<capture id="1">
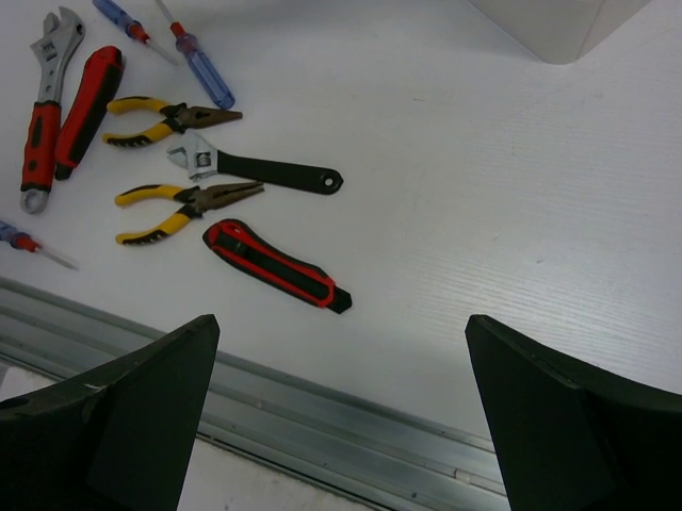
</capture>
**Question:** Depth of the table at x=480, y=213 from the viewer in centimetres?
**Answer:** 35.5 cm.

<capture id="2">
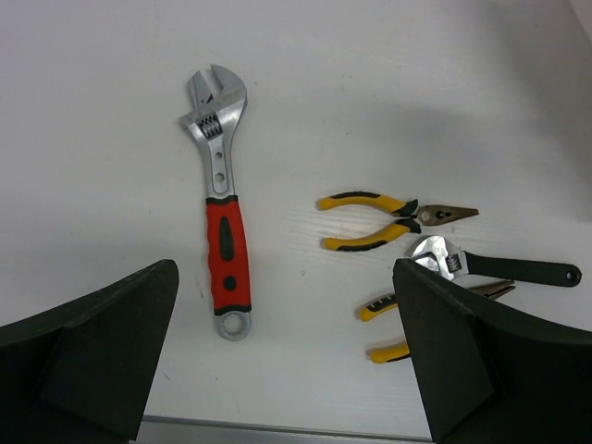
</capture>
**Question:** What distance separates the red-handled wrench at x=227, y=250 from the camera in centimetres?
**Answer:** Roughly 32.4 cm from the viewpoint.

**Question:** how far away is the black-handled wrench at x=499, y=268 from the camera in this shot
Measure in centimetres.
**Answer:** Somewhere near 36.3 cm.

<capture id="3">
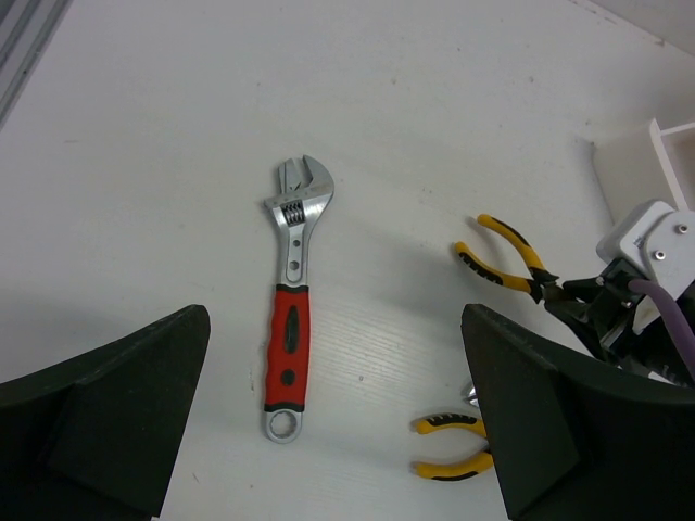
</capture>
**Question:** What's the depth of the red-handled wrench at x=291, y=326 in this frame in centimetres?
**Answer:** Roughly 36.2 cm from the viewpoint.

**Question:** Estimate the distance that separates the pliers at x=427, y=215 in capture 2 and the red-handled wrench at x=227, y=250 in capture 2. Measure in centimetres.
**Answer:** It comes to 19.5 cm.

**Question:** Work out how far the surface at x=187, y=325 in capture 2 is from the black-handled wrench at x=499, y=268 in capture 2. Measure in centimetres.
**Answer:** Somewhere around 31.2 cm.

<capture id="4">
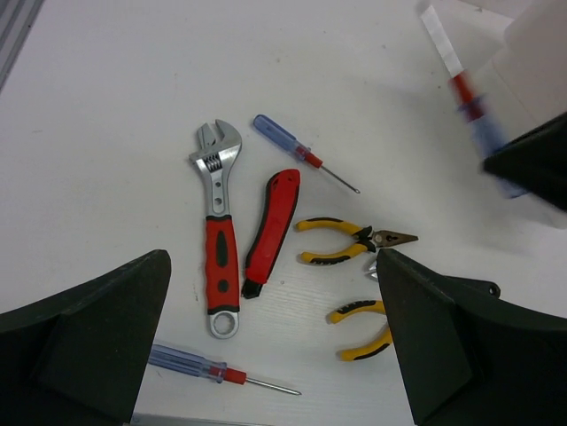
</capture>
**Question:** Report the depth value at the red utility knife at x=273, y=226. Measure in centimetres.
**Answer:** The depth is 39.2 cm.

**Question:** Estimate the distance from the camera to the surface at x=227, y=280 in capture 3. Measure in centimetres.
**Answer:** 37.0 cm, roughly.

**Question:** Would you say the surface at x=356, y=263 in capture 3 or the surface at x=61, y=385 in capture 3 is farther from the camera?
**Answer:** Probably the surface at x=356, y=263 in capture 3.

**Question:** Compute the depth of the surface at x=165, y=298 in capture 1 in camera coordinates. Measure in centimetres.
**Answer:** Maybe 41.5 cm.

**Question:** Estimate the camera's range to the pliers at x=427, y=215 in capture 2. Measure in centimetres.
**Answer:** The pliers at x=427, y=215 in capture 2 sits about 35.3 cm away.

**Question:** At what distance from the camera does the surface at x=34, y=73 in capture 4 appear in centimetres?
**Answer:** About 40.3 cm.

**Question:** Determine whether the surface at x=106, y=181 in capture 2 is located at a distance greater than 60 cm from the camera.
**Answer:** nope

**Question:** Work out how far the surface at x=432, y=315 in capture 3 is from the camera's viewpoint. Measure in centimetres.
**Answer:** The camera is 41.4 cm from the surface at x=432, y=315 in capture 3.

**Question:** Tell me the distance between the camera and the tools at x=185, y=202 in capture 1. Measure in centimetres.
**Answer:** I'd say 41.9 cm.

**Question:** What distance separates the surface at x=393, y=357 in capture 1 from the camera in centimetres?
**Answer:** Roughly 35.3 cm.

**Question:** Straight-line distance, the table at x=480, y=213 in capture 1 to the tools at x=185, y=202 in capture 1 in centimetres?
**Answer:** Looks like 28.2 cm.

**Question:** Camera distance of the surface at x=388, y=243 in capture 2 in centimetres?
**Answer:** That's 35.6 cm.

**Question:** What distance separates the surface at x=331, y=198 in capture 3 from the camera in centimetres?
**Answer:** The surface at x=331, y=198 in capture 3 sits about 40.7 cm away.

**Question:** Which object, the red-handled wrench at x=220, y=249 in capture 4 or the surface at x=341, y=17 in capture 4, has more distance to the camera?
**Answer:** The surface at x=341, y=17 in capture 4 sits farther back.

